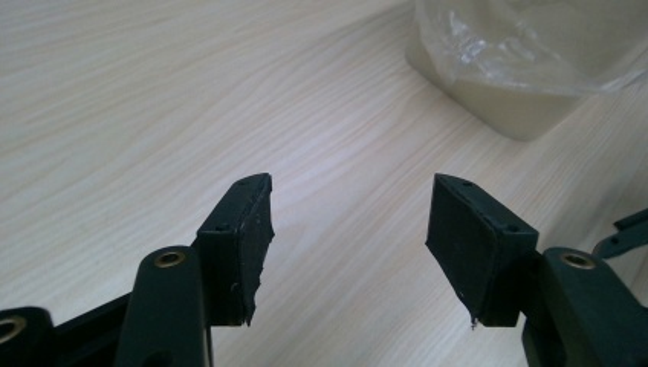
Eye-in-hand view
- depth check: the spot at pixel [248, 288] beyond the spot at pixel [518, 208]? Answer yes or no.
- No
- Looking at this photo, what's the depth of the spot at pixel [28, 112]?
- Estimated at 235 millimeters.
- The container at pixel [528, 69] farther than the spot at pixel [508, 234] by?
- Estimated 137 millimeters.
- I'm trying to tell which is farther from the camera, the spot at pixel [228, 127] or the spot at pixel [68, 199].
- The spot at pixel [228, 127] sits farther back.
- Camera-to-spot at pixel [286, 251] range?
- The spot at pixel [286, 251] sits about 195 millimeters away.
